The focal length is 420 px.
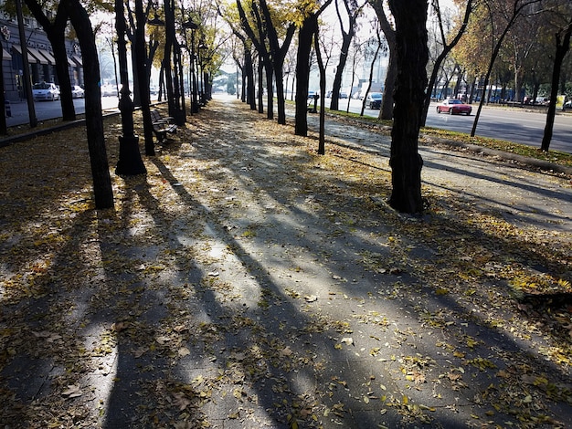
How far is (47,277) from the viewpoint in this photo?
4484mm

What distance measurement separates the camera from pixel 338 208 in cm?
717

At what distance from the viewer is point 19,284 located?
14.1ft

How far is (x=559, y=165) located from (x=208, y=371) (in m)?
10.9

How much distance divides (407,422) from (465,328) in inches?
54.0

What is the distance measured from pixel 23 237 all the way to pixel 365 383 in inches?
190

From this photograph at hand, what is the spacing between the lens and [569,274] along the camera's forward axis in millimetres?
4793

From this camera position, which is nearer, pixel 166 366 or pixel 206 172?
pixel 166 366

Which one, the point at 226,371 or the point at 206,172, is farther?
the point at 206,172

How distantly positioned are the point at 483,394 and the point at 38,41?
171ft

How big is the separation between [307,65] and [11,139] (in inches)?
406

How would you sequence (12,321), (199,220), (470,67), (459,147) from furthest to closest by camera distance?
(470,67) > (459,147) > (199,220) > (12,321)

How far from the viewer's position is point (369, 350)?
3342 millimetres

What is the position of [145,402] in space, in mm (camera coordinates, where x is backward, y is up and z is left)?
(-2764, -1231, 915)

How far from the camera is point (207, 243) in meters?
5.52

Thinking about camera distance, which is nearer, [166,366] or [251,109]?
[166,366]

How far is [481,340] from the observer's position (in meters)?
3.53

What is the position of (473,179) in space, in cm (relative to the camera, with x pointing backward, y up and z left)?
(-976, 81, -433)

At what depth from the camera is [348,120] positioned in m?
24.7

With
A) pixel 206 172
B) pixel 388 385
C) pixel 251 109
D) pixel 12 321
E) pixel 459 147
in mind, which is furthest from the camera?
pixel 251 109

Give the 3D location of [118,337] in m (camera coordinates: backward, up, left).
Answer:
(-3.45, -1.00, 1.37)

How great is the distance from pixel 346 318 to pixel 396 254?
1.77 metres

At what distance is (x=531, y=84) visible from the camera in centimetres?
6003
